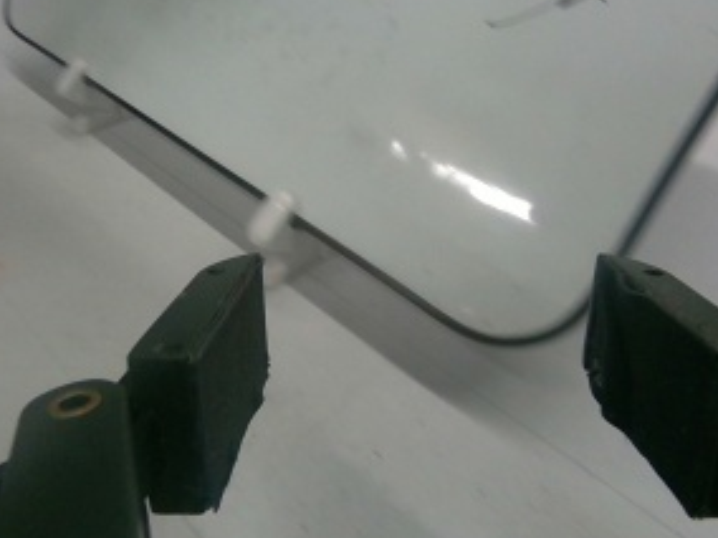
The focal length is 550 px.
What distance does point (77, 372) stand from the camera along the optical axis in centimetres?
20.1

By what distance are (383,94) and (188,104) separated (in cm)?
10.0

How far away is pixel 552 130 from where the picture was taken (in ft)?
0.556

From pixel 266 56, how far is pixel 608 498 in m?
0.209

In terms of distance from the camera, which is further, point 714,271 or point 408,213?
point 714,271

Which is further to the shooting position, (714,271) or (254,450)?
(714,271)

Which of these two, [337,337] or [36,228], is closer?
[337,337]

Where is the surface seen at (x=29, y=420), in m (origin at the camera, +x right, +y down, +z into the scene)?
(-0.038, 0.018, 0.065)

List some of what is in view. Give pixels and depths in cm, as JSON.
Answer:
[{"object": "board", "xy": [350, 89], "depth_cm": 21.0}]

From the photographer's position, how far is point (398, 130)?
0.643ft

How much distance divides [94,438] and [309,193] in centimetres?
15.5

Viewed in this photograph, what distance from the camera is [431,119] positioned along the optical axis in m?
0.191

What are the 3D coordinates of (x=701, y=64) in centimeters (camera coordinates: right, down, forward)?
(9.8, -5.9, 15.3)

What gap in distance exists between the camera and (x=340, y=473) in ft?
0.563

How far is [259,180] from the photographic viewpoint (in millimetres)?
222

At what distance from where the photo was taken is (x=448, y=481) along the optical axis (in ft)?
0.553

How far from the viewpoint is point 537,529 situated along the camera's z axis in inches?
6.21

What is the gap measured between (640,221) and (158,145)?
0.248 meters
